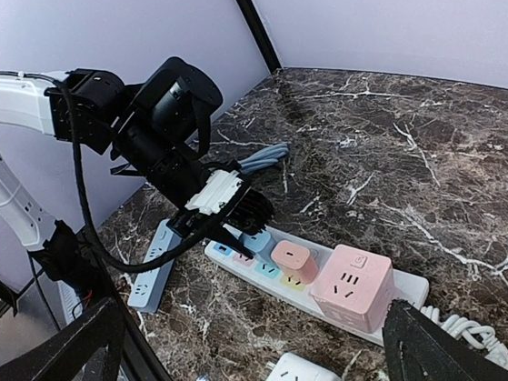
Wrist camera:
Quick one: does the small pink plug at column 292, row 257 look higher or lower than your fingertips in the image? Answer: higher
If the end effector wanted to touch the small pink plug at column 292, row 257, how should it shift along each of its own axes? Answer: right: 1.5 inches, down: 5.6 inches, forward: 7.3 inches
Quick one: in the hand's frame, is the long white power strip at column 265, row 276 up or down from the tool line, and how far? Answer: down: 7.6 inches
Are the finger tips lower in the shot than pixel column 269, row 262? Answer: yes
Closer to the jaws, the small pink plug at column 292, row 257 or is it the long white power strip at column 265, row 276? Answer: the small pink plug
